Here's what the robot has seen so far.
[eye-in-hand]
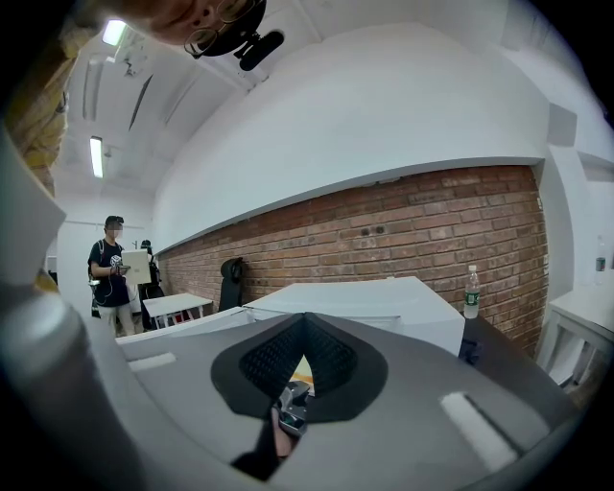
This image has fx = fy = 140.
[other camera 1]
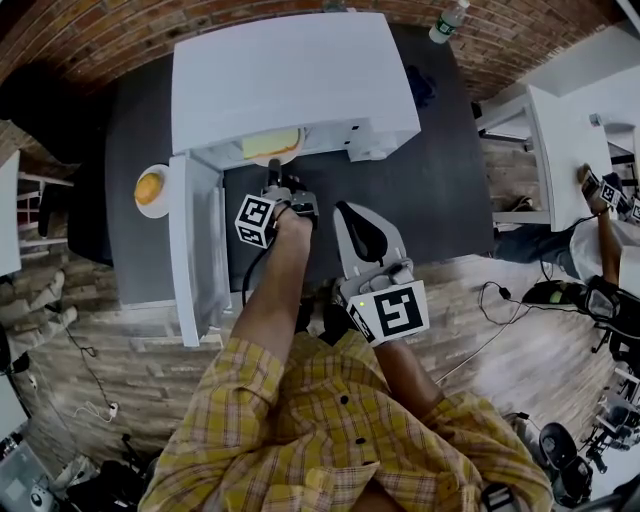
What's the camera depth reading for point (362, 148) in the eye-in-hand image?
21.9 in
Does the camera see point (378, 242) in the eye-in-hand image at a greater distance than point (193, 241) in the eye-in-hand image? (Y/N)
N
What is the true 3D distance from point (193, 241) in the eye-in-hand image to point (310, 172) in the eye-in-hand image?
65.7 in
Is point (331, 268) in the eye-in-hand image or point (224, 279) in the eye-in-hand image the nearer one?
point (331, 268) in the eye-in-hand image
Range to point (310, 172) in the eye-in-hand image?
26.3 in
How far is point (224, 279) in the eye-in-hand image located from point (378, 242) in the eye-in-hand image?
44.2 in
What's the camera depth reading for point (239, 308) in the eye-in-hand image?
13.0 in
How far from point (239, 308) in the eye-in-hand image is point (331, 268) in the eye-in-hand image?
20.5 in
